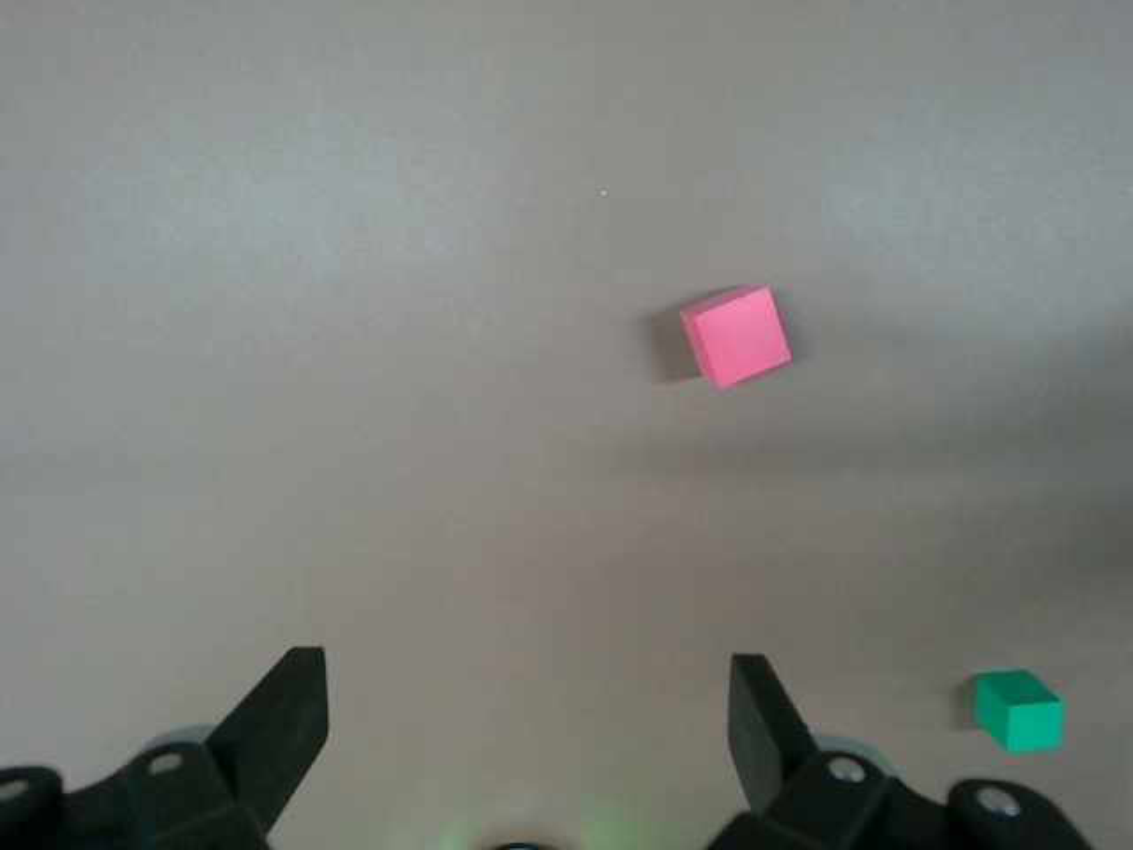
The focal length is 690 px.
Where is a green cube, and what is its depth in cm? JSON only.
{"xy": [1018, 710], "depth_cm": 61.4}
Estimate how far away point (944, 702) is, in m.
0.667
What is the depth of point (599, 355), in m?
0.576
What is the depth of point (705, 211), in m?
0.550
